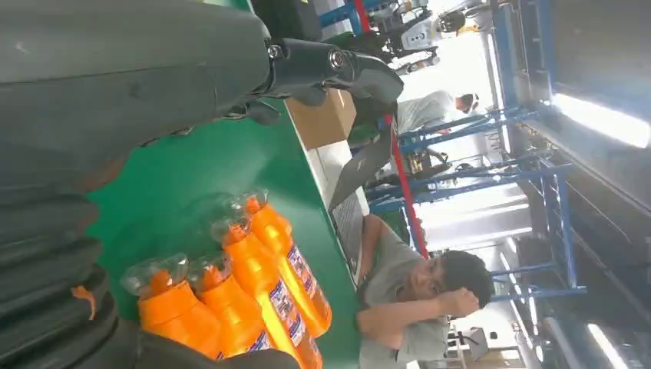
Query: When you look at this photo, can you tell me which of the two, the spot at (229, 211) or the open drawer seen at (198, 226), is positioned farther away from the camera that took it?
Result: can't see any open drawer
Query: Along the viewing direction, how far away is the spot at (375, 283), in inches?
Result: 38.9
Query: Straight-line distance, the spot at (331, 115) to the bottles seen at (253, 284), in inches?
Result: 20.6
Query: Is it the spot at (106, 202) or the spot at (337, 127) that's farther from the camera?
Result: spot at (337, 127)
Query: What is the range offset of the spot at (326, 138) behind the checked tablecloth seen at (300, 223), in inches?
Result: checked tablecloth not visible
